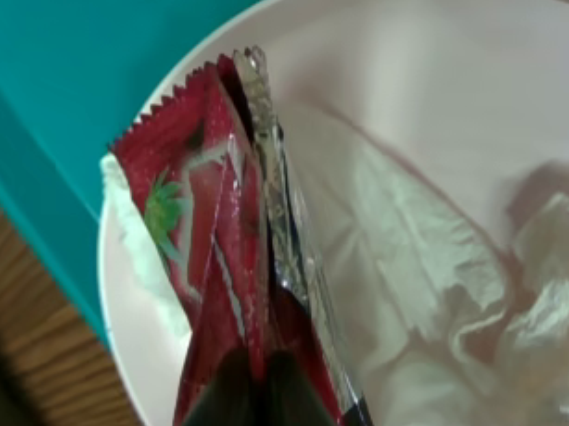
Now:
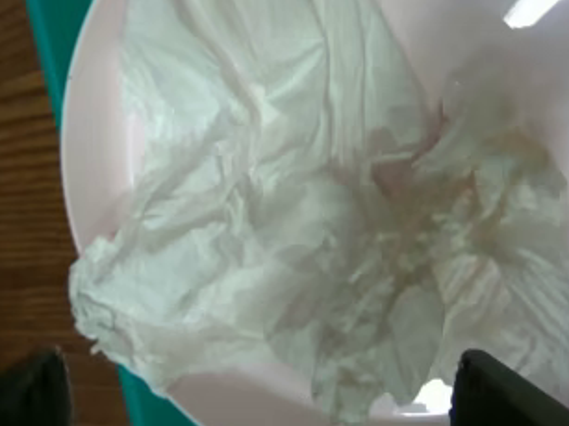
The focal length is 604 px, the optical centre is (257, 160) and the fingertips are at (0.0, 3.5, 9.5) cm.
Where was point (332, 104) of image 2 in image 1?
[390, 275]
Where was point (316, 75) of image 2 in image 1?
[358, 259]
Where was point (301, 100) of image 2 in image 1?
[352, 293]
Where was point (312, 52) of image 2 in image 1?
[346, 235]
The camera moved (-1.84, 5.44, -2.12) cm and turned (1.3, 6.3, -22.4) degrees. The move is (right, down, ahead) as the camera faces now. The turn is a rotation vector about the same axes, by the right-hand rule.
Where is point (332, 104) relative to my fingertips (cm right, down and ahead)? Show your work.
Same point in image 1: (390, 275)
Lens distortion: small
With the camera's turn undone = (390, 275) rotated by (-1.3, -6.3, 22.4) degrees = (268, 316)
Parallax in y = 316 - 104 = 212 px
Pixels from centre = 316 - 160 = 156 px
Depth = (focal length · move down - pixels from centre · move ahead) / parallax = (604 · 5.44 - 156 · (-2.12)) / 212 = (3285.76 - (-330.72)) / 212 = 3616.48 / 212 = 17.1 cm
Right of the camera = (x - centre x) · depth / focal length = (332 - 257) · 17.1 / 604 = 2.1 cm
Down from the camera = (y - centre y) · depth / focal length = (104 - 160) · 17.1 / 604 = -1.6 cm
Offset = (right, down, depth) - fingertips = (2.1, -1.6, 17.1) - (0.0, 3.5, 9.5) = (2.1, -5.1, 7.6) cm
Would closing now pinch that exact spot? no
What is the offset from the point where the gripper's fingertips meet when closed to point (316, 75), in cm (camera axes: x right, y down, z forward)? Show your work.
Same point in image 1: (358, 259)
Lens distortion: small
With the camera's turn undone = (358, 259) rotated by (-1.3, -6.3, 22.4) degrees = (245, 290)
Parallax in y = 290 - 75 = 215 px
Pixels from centre = 290 - 160 = 130 px
Depth = (focal length · move down - pixels from centre · move ahead) / parallax = (604 · 5.44 - 130 · (-2.12)) / 215 = (3285.76 - (-275.6)) / 215 = 3561.36 / 215 = 16.6 cm
Right of the camera = (x - centre x) · depth / focal length = (316 - 257) · 16.6 / 604 = 1.6 cm
Down from the camera = (y - centre y) · depth / focal length = (75 - 160) · 16.6 / 604 = -2.3 cm
Offset = (right, down, depth) - fingertips = (1.6, -2.3, 16.6) - (0.0, 3.5, 9.5) = (1.6, -5.8, 7.1) cm
Would closing now pinch that exact spot? no
